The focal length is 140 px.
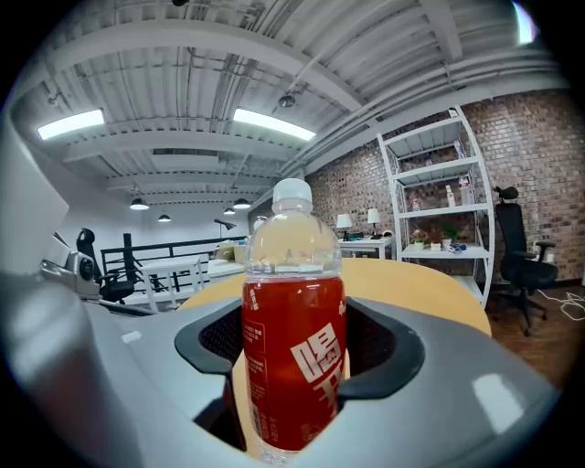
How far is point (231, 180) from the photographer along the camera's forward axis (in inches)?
159.90

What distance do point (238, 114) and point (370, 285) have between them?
6.553ft

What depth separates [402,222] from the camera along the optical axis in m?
1.661

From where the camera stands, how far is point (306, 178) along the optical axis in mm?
3390

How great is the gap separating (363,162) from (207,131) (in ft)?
9.649

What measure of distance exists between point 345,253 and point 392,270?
2.020 meters

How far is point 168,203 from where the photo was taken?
434.5 centimetres

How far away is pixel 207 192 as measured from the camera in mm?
5112

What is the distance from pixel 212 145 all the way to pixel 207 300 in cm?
278.7

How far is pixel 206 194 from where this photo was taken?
16.635 ft

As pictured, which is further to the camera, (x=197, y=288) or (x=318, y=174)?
(x=318, y=174)

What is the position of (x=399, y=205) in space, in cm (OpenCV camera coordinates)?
(154.0, -37.0, 168.9)

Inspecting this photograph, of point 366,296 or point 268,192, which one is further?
point 268,192

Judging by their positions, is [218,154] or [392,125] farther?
[218,154]

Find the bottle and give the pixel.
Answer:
(293, 273)

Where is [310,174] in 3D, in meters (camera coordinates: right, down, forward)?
(0.403, -1.415, 3.269)

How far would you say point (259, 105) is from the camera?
1.679 metres

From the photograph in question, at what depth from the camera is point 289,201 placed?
0.320ft
